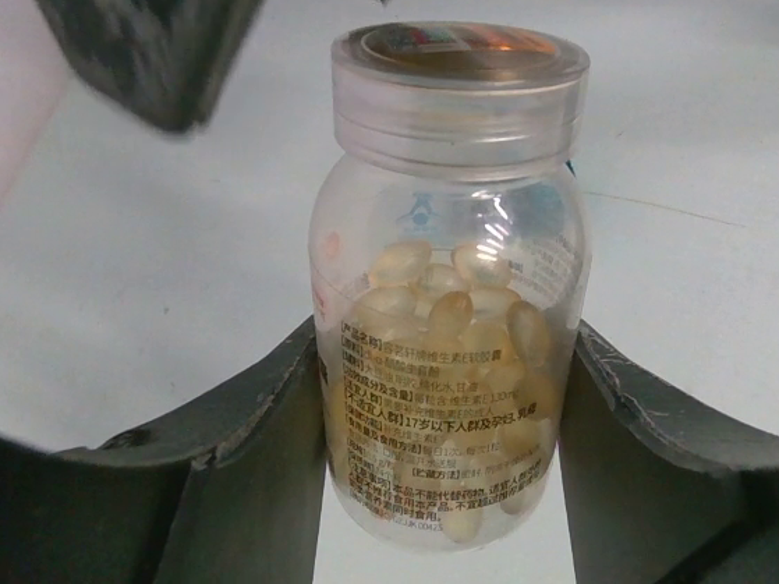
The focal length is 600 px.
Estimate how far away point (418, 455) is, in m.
0.105
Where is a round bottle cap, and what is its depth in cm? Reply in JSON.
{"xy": [460, 92], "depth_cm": 7.7}
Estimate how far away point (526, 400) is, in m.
0.103
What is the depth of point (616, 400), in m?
0.090
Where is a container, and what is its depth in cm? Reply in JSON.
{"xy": [448, 220], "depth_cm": 8.8}
